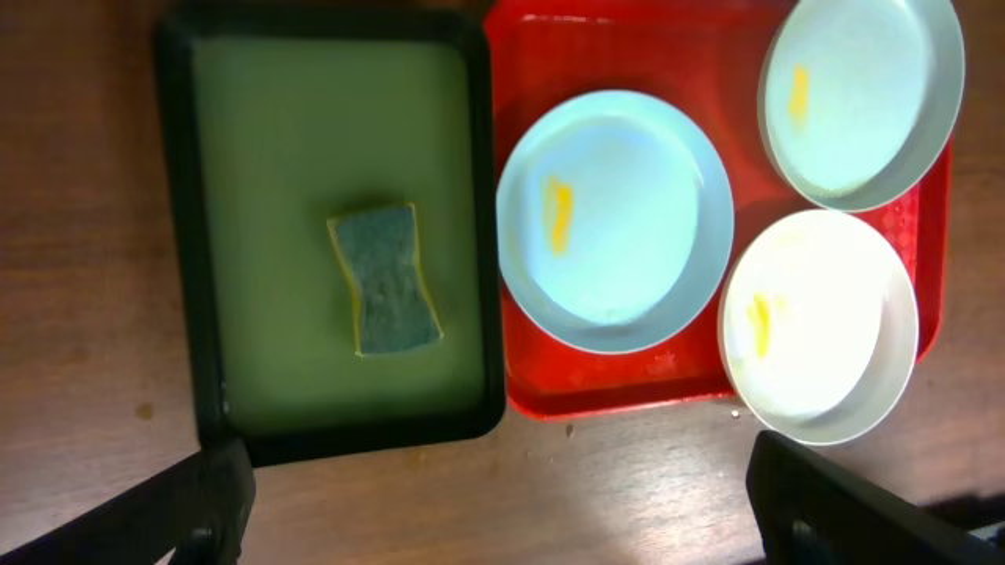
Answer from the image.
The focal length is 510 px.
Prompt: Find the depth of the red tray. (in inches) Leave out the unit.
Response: 15.5

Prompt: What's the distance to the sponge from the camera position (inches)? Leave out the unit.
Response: 12.8

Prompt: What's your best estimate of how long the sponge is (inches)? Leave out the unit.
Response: 3.6

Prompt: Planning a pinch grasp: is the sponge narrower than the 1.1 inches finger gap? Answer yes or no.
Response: no

